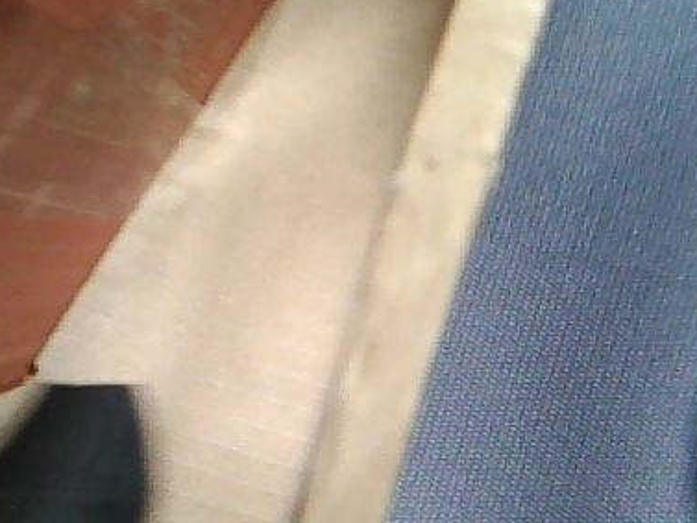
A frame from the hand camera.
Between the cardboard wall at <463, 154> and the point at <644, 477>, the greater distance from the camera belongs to the point at <644, 477>.
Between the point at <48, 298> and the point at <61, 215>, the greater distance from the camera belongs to the point at <48, 298>.
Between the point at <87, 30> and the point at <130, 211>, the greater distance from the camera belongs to the point at <130, 211>.
